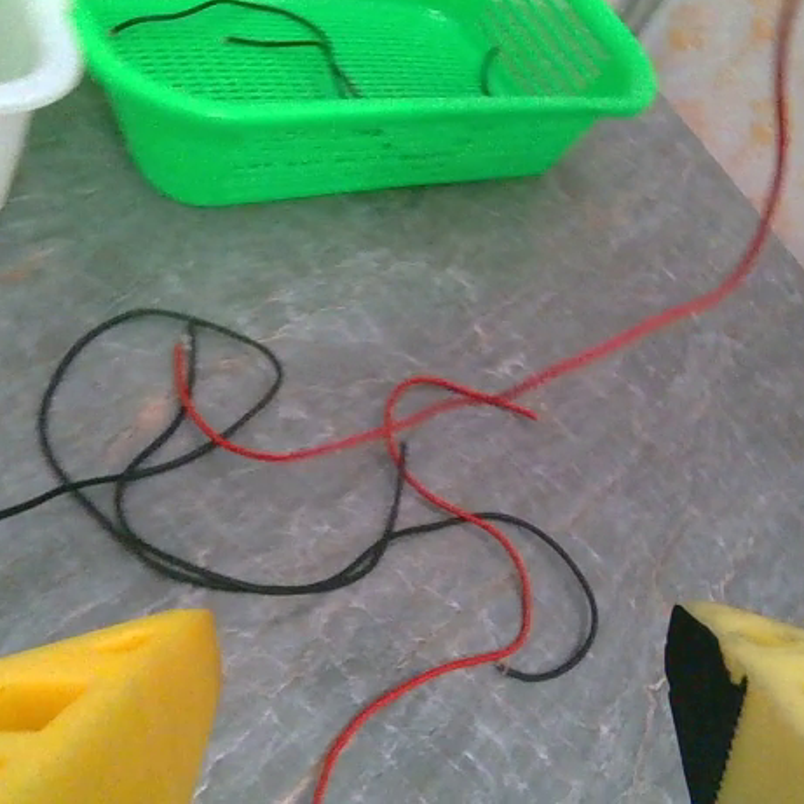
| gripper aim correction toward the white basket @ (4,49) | 20.1 cm left; 7.6 cm up |
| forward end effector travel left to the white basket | 27.6 cm |
